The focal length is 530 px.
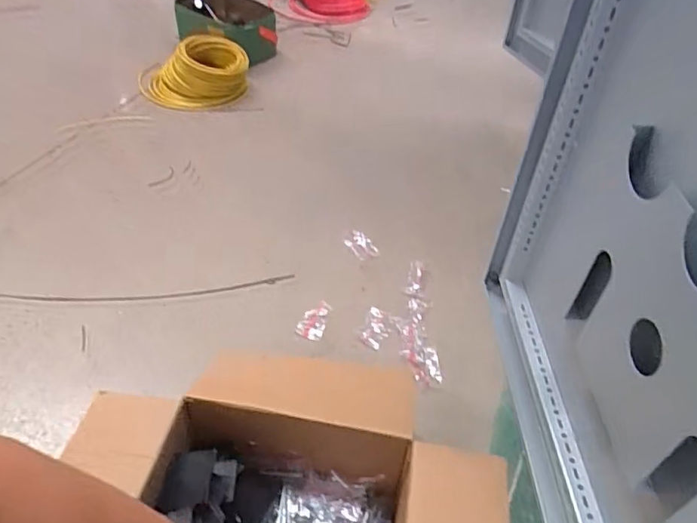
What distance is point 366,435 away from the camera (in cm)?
60.1

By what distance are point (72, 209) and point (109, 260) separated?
138 millimetres

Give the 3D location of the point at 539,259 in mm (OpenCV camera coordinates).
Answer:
(222, -2, 616)

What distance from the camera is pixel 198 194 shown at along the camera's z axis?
4.050ft

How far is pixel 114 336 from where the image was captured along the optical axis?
2.941ft

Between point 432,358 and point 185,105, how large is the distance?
3.170ft

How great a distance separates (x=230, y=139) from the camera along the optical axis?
1360 mm

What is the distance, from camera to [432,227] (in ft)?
4.050

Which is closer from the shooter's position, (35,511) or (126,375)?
(35,511)

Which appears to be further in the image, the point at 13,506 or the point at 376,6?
the point at 376,6

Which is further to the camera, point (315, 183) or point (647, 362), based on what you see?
point (315, 183)

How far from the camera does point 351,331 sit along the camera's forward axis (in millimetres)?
930

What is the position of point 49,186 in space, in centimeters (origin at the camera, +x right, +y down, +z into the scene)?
(-65.1, -16.2, 116.2)

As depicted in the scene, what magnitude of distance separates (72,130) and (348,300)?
2.749ft

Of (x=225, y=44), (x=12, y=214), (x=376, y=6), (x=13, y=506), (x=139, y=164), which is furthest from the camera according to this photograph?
(x=376, y=6)

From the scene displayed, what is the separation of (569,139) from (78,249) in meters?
1.001

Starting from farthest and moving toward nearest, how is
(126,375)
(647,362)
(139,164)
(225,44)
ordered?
(225,44) → (139,164) → (126,375) → (647,362)

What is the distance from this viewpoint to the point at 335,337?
3.042 ft

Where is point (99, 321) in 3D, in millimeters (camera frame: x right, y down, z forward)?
(-424, 103, 907)

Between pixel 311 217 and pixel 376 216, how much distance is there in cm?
15.0

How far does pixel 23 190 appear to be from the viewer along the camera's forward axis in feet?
3.735

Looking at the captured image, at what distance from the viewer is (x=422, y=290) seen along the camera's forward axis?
100.7 centimetres

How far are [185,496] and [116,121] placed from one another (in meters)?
1.049
